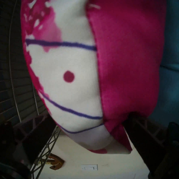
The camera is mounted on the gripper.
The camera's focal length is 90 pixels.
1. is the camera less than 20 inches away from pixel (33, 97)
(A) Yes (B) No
A
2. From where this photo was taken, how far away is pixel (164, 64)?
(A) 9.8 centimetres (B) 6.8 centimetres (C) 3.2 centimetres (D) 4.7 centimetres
A
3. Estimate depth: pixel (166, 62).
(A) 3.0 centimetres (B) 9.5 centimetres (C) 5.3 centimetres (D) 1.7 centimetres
B
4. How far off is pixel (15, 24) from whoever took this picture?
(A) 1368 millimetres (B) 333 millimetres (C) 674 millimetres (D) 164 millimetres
D
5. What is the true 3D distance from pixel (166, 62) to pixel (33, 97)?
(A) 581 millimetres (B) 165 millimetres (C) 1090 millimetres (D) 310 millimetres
D
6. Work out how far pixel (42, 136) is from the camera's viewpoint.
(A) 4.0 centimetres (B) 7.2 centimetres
B
